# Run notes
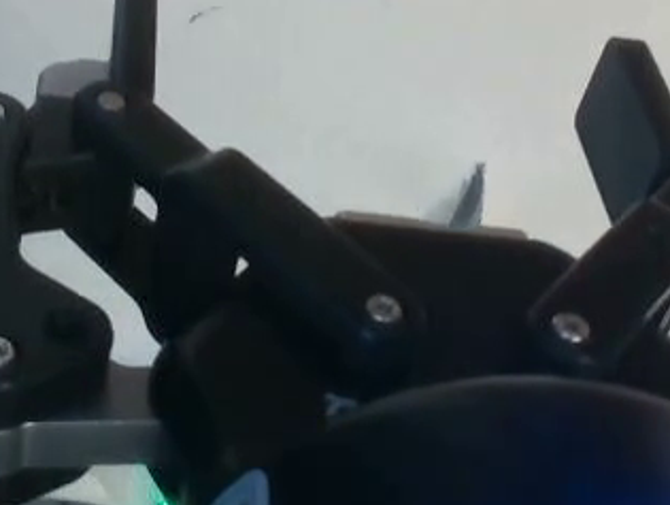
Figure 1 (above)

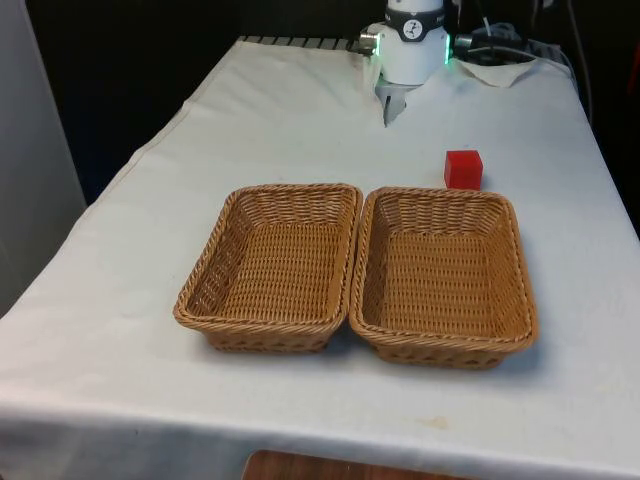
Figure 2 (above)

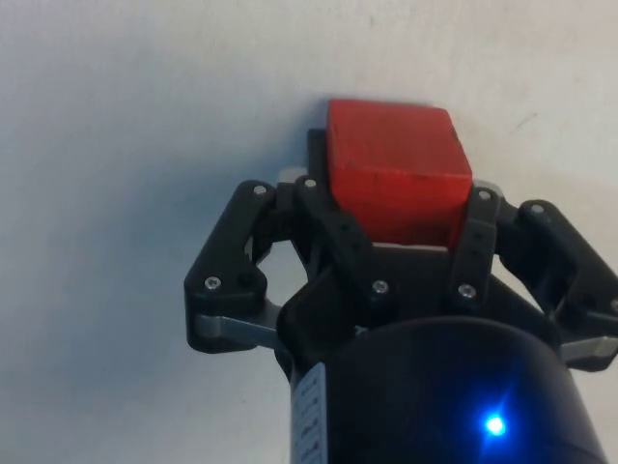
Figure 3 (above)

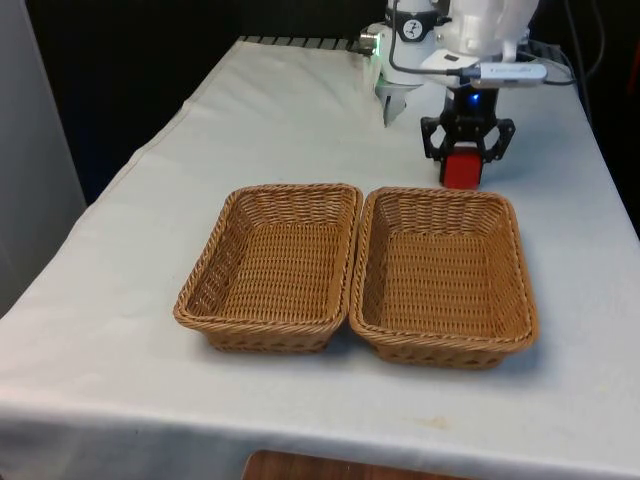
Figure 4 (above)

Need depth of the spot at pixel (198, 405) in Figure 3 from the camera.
38.5 centimetres.
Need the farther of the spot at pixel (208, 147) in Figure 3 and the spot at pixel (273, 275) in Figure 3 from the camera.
The spot at pixel (273, 275) in Figure 3.
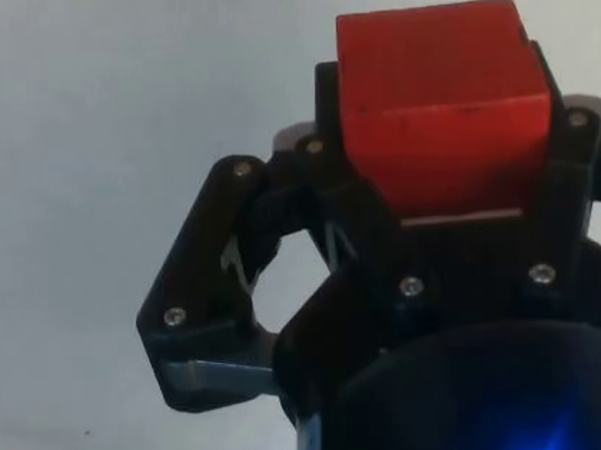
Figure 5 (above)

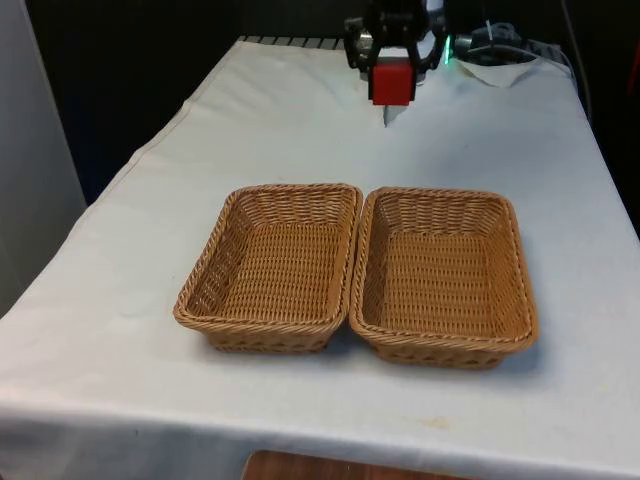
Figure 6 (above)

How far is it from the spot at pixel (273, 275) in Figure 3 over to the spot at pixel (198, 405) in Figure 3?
12.7 centimetres.
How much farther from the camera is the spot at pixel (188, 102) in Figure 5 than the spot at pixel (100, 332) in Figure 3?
12.7 centimetres.
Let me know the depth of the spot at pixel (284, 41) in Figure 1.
56.5 centimetres.
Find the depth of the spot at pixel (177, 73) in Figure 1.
57.2 centimetres.
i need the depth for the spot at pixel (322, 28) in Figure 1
56.3 centimetres.
